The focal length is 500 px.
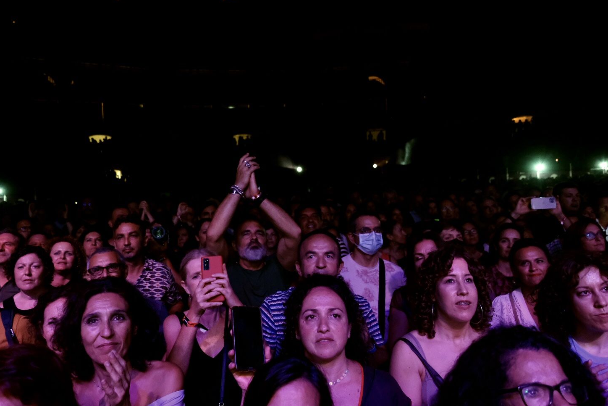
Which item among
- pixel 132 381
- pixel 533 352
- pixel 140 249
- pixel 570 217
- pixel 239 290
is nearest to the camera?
pixel 533 352

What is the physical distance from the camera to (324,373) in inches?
92.3

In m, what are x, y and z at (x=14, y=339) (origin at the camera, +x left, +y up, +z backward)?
(1.80, -0.85, -3.05)

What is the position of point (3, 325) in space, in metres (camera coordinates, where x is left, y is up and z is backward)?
(1.90, -0.77, -3.09)

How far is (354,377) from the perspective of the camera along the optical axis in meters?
2.33

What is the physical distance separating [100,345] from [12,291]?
2.54 metres

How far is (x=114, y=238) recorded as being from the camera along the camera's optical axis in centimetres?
519

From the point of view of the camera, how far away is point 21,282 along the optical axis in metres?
3.71

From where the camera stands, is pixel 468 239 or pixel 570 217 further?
pixel 570 217

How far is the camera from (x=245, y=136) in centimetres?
1748

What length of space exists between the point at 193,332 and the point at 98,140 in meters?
13.8

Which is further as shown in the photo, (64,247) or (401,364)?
(64,247)

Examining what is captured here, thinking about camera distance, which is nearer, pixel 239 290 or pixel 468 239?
pixel 239 290

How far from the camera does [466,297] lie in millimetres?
2832

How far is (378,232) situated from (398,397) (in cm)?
199

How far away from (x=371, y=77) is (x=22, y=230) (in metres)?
13.7

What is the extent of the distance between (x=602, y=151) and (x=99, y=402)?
23600 millimetres

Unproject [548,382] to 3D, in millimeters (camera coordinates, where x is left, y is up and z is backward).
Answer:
(-834, -612, -1754)

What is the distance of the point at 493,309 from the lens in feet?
10.5

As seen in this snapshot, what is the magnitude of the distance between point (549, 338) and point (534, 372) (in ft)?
0.65

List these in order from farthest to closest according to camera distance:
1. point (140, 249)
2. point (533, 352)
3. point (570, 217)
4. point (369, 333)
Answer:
1. point (570, 217)
2. point (140, 249)
3. point (369, 333)
4. point (533, 352)

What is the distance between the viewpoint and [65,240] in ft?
14.3

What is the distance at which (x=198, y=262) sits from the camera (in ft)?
11.2
